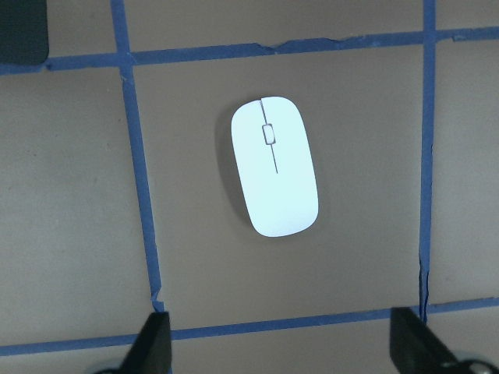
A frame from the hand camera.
the mouse ahead of fingertips along the approach axis = 0.12 m.
Own-frame vertical fingertip shift toward the mouse = Up.
